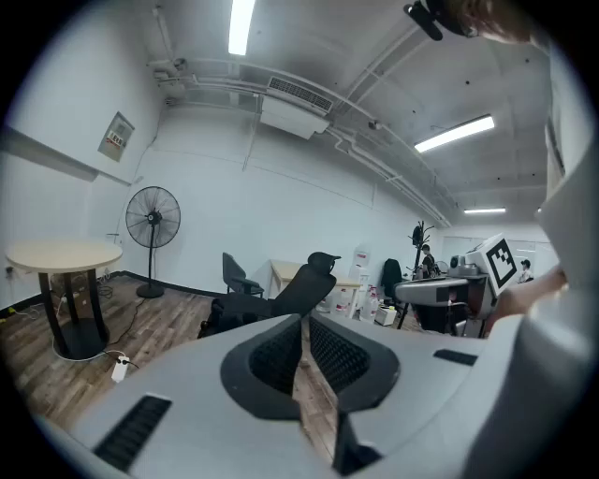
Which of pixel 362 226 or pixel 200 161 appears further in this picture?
pixel 362 226

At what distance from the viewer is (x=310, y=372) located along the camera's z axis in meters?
0.968

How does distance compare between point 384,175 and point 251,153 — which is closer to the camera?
point 251,153

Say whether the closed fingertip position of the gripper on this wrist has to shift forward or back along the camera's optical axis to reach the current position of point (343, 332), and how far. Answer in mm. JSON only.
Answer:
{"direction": "back", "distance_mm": 36}

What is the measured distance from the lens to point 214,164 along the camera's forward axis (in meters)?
1.820

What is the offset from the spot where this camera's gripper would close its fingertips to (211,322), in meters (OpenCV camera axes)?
(-0.537, 0.428, 0.579)

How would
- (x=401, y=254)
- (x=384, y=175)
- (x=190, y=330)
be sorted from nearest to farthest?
(x=190, y=330), (x=384, y=175), (x=401, y=254)

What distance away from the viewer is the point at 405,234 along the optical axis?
3296 millimetres

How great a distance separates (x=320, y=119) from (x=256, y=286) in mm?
2278

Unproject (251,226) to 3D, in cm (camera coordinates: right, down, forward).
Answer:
(-76.0, -21.9, 207.6)

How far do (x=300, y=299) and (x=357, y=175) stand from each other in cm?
278.1

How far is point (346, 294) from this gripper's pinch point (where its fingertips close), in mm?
2239

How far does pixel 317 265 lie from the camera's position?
44.03 inches

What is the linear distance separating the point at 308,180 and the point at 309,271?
1.785m

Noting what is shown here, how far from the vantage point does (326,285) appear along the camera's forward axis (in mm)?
873

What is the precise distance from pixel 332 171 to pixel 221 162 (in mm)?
1949

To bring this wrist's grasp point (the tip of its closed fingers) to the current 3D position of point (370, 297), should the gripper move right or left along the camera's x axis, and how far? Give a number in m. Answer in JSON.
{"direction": "right", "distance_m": 1.108}

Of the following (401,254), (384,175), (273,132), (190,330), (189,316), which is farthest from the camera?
(401,254)

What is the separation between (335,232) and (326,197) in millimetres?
657

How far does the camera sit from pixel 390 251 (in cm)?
308.6

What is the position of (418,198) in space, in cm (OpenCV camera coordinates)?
(287.8, -104.3, 279.8)

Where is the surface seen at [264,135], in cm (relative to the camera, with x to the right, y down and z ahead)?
(-62.9, -181.8, 204.3)

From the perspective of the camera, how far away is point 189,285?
1782 mm

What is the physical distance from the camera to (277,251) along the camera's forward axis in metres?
2.225

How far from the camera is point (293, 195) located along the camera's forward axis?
2269mm

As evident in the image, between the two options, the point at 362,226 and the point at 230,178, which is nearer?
the point at 230,178

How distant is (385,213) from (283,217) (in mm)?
2387
